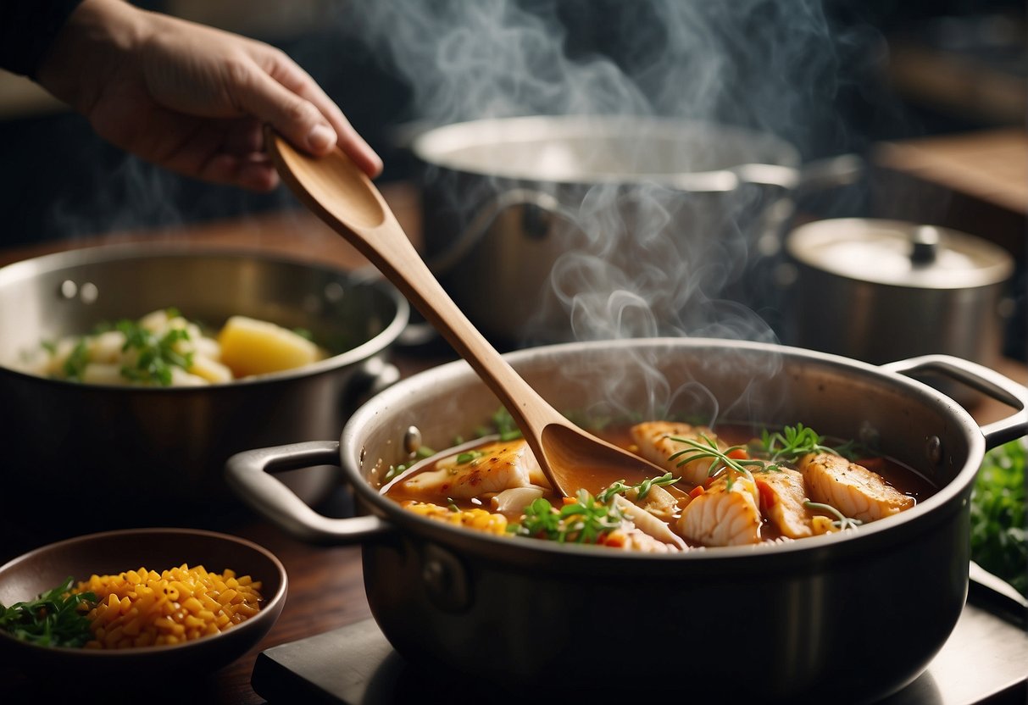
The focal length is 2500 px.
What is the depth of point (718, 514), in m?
1.054
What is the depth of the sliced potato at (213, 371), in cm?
128.2
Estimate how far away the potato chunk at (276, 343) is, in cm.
130.7
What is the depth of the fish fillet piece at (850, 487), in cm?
108.9
